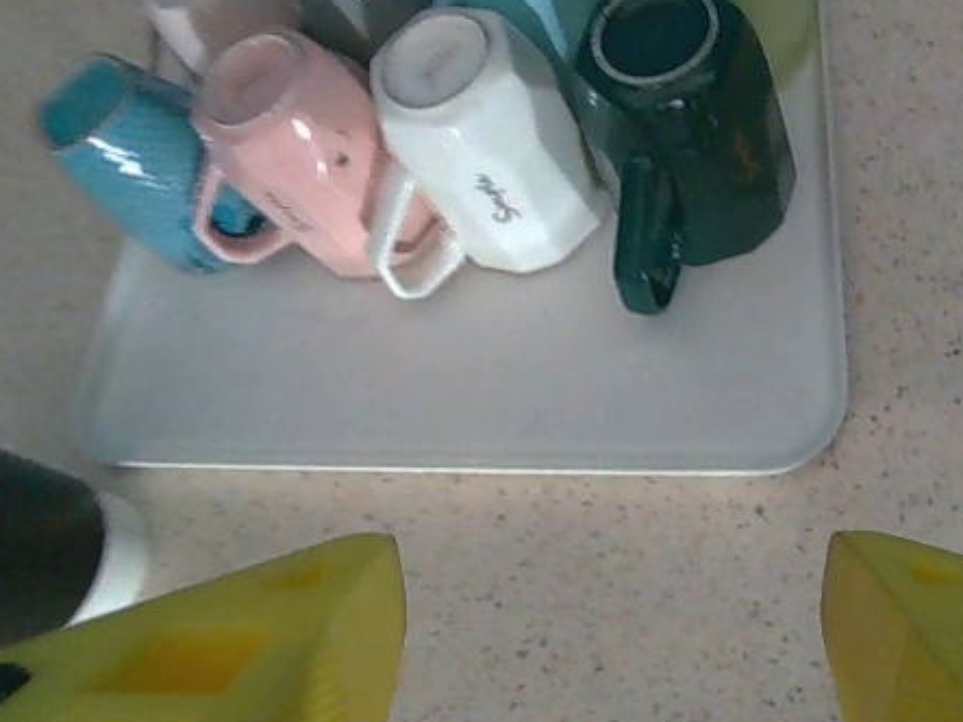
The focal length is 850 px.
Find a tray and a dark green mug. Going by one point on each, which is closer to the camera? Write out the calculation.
Tray: at (279, 364), depth ≈ 42.2 cm
Dark green mug: at (674, 103), depth ≈ 29.7 cm
Comparison: 29.7 < 42.2
Answer: dark green mug
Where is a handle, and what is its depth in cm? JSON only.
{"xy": [414, 281], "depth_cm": 40.2}
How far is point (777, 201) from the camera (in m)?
0.36
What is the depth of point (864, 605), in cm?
8.1
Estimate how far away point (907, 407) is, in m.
0.34
